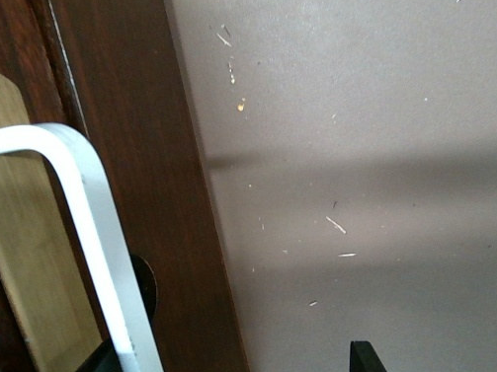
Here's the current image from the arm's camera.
Do you have the pale wood strip in sight?
Answer:
yes
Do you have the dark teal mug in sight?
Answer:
no
